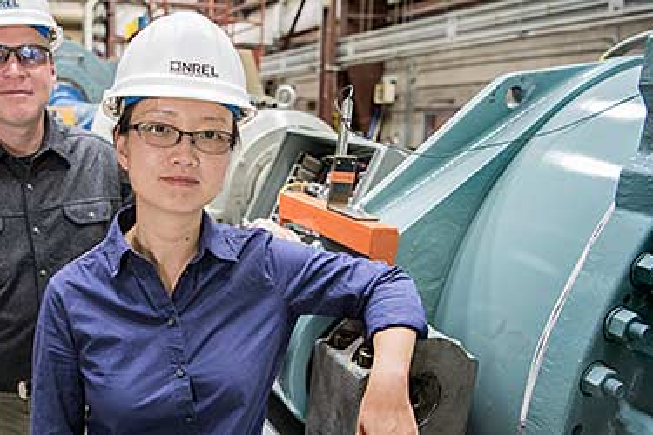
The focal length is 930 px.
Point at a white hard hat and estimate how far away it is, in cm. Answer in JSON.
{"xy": [180, 65], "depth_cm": 127.9}
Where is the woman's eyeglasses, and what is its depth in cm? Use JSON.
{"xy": [176, 134], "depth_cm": 127.9}
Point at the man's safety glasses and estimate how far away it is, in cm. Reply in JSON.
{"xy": [6, 51], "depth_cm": 164.2}
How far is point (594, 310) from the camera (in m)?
1.12
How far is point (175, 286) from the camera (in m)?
1.32
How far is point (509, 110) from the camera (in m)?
1.57
